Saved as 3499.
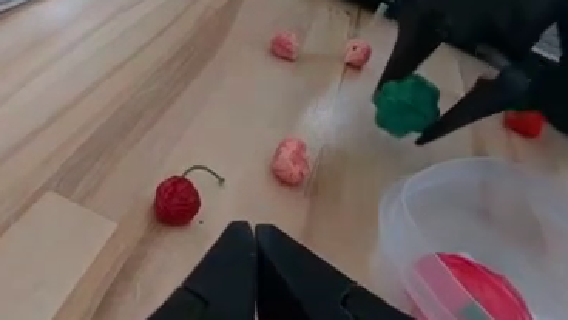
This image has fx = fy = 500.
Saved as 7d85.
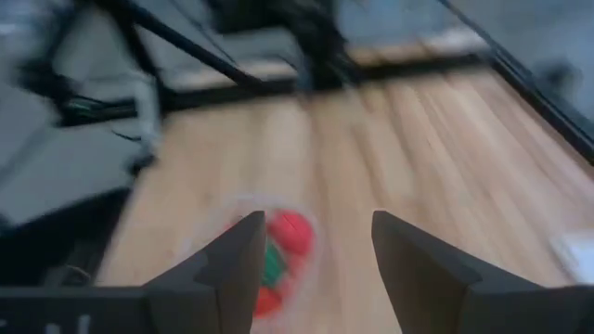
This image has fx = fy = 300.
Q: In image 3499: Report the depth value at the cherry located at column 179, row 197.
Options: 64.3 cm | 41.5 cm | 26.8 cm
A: 26.8 cm
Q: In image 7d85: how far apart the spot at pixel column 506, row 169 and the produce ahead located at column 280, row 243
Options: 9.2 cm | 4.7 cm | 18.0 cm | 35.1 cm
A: 35.1 cm
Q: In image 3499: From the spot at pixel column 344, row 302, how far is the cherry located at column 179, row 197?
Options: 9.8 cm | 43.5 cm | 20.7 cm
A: 20.7 cm
